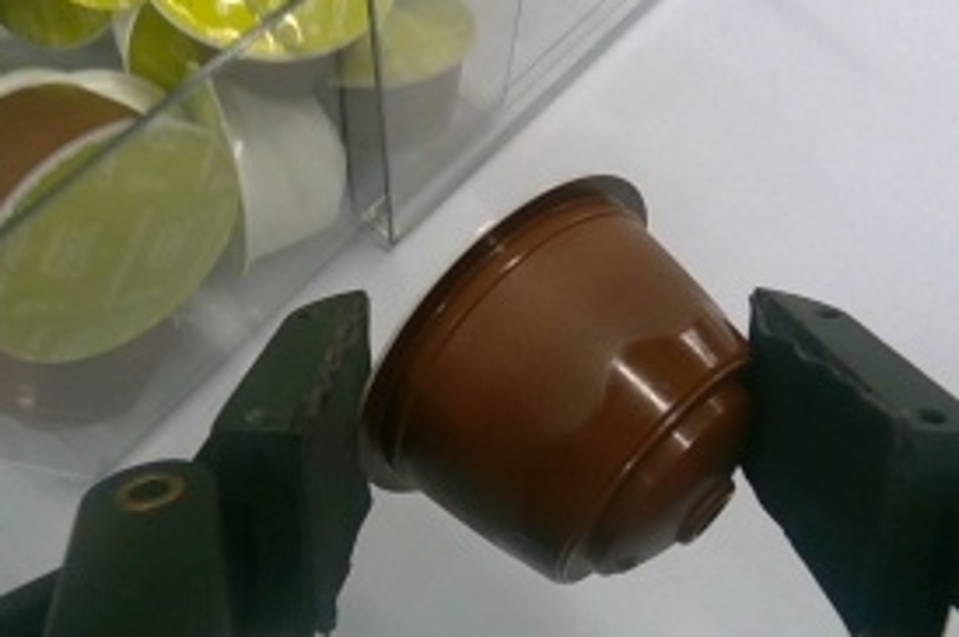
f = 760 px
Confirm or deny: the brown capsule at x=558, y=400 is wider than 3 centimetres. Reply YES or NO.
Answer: YES
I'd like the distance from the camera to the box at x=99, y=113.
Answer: About 13.0 centimetres
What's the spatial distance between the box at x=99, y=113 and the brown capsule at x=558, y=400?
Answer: About 9.8 centimetres
